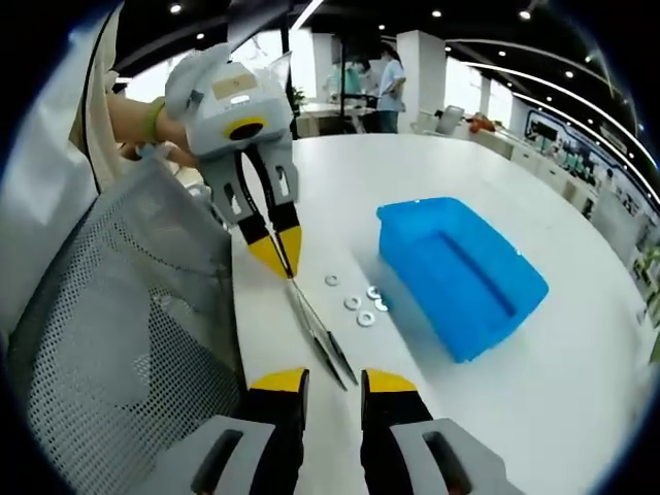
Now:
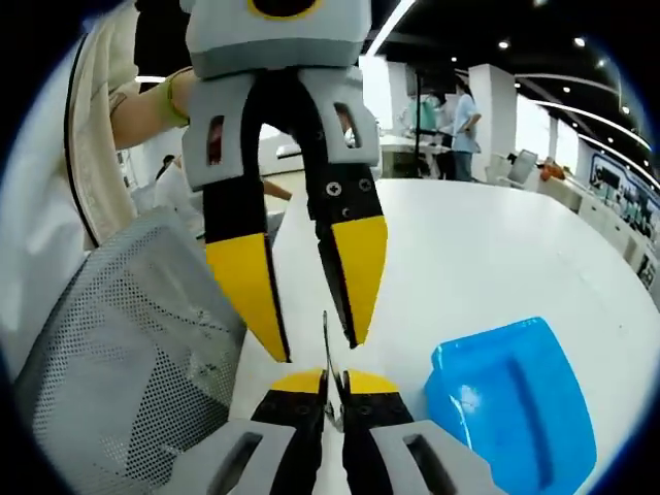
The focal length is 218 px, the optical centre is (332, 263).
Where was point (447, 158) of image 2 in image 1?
[372, 118]
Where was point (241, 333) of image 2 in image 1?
[228, 256]
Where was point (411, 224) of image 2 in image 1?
[345, 165]
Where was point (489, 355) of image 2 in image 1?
[421, 224]
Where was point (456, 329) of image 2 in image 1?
hidden
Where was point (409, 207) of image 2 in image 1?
[341, 155]
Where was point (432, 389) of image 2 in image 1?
[386, 245]
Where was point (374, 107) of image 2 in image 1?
[299, 79]
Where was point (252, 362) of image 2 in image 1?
[245, 267]
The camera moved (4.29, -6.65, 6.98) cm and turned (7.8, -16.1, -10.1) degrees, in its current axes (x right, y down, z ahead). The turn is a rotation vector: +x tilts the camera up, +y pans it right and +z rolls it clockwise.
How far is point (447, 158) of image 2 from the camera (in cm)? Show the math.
Same point in image 1: (372, 118)
Lens distortion: too large to triangulate
Estimated depth ≈ 171.6 cm
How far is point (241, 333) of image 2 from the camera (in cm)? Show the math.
Same point in image 1: (228, 256)
Lens distortion: too large to triangulate
Estimated depth ≈ 22.0 cm
